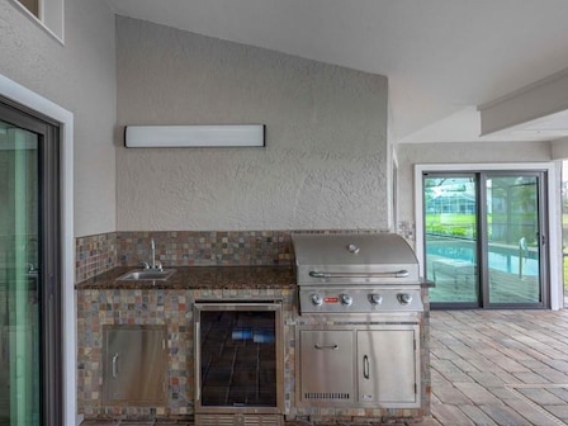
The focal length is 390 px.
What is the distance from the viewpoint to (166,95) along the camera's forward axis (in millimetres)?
3227

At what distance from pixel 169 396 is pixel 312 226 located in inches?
66.7

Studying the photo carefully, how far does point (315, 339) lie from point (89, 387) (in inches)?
60.0

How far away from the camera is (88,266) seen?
260cm

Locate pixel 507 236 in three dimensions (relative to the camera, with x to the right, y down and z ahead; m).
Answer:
(3.27, 0.35, 6.15)

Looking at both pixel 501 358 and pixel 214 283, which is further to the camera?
pixel 501 358

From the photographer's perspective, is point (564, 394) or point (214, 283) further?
point (564, 394)

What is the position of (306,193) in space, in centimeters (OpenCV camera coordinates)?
(17, -16, 330)

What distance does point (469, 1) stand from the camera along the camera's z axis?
2289mm

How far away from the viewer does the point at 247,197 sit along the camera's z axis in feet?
10.7

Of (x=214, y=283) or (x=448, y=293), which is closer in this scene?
(x=214, y=283)

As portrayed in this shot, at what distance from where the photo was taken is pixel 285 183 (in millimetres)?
3288

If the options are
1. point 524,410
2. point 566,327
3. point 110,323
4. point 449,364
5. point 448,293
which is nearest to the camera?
point 110,323

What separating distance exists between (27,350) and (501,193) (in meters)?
6.27

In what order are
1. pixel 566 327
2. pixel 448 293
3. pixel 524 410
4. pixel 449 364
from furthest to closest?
pixel 448 293 → pixel 566 327 → pixel 449 364 → pixel 524 410

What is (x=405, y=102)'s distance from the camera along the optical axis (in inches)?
158

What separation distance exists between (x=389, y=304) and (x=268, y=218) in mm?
1193

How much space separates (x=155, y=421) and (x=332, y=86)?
2891 mm

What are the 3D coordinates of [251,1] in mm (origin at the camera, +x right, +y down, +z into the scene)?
(-233, -1442, 2643)

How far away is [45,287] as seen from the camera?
84.5 inches

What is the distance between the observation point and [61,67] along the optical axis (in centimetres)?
226

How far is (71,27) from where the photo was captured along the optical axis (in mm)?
2400

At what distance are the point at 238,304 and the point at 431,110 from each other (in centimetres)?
309
